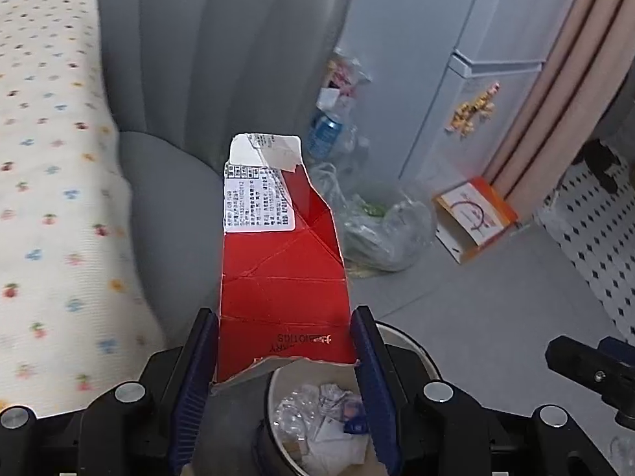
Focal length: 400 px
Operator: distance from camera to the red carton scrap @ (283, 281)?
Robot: Maybe 14.5 centimetres.
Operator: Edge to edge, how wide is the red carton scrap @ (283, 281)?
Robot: 4.4 centimetres
